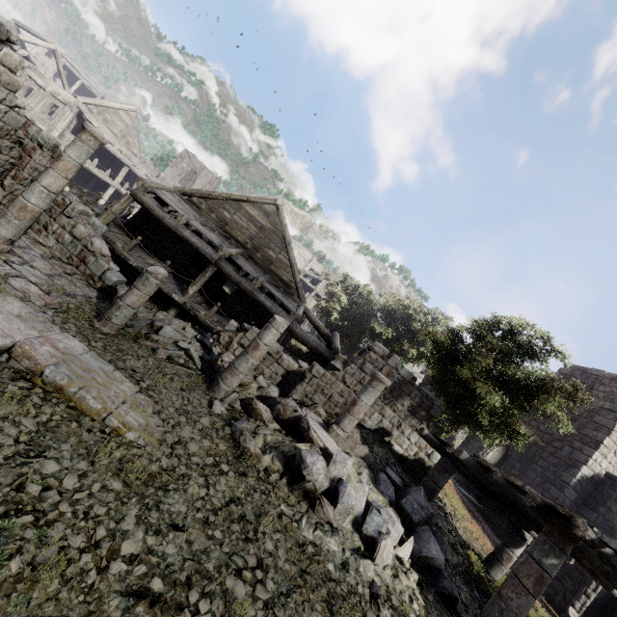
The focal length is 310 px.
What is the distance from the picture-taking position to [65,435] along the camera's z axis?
4.63 metres

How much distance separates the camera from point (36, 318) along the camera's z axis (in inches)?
240

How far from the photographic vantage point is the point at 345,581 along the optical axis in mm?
5312

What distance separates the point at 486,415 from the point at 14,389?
12288 mm

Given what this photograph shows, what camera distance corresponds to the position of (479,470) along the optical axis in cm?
829

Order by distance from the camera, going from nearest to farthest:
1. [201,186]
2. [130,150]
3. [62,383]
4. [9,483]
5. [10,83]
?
[9,483] → [62,383] → [10,83] → [130,150] → [201,186]

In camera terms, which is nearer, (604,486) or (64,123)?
(604,486)

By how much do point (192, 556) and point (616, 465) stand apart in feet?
63.6

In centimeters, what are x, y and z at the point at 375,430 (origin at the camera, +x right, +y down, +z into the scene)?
(259, 472, 1195)

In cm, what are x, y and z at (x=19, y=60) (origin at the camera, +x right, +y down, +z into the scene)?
(-725, -624, 775)

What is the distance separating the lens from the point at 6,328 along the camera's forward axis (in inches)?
206

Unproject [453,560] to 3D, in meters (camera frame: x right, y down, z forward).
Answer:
(4.27, 7.41, 9.07)

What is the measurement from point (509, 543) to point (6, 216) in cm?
1735

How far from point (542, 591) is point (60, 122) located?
33078 mm

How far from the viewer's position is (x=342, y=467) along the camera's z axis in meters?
7.31

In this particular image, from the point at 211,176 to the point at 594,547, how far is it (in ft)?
156

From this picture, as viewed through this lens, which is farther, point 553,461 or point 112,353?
point 553,461

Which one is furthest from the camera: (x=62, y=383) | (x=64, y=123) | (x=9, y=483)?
(x=64, y=123)

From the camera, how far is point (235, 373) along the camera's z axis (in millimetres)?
8453

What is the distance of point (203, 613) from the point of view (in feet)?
12.2

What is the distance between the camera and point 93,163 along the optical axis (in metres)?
23.6

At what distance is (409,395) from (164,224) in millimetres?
12235

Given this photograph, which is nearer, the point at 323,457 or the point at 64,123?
the point at 323,457
